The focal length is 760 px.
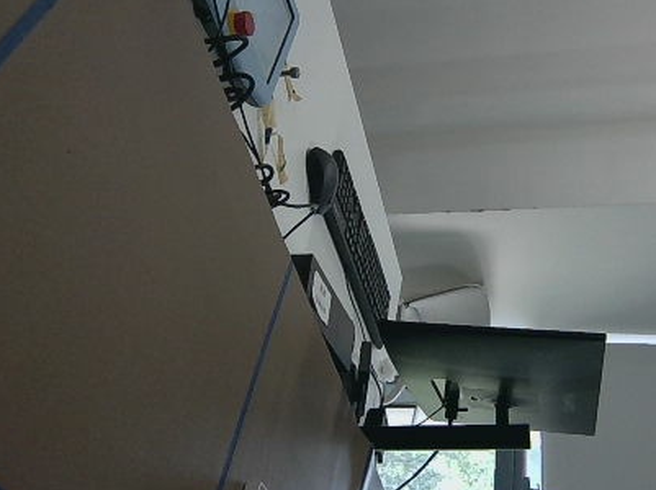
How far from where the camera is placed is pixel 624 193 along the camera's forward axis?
7.586 feet

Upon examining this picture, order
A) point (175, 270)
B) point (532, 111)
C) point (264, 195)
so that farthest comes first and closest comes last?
point (532, 111) → point (264, 195) → point (175, 270)

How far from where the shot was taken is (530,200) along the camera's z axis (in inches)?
94.37

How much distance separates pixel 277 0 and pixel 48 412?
2.372 ft

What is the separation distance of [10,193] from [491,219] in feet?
6.974

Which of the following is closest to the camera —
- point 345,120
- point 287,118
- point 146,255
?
point 146,255

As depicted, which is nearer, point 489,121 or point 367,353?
point 367,353

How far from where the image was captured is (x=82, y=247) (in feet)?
1.621

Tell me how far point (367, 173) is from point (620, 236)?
1.187m

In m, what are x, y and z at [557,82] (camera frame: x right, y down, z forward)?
(0.825, -0.589, 2.685)

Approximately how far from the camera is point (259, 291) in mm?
758

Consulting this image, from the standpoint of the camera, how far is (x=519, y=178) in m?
2.462

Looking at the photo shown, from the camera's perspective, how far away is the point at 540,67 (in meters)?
2.737

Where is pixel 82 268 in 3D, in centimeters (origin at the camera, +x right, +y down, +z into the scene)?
(-15.2, 1.5, 49.3)

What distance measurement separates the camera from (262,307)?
0.766 meters

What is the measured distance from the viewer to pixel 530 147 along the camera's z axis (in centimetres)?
253.6

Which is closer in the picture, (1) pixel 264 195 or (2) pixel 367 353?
(1) pixel 264 195

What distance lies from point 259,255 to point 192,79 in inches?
7.70

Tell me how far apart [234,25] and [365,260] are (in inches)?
26.55

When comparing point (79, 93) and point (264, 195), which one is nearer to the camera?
point (79, 93)

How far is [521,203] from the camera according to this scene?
2.398 metres

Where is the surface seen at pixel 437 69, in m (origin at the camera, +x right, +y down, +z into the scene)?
(0.415, -0.667, 2.861)

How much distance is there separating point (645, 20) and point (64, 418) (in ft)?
8.510
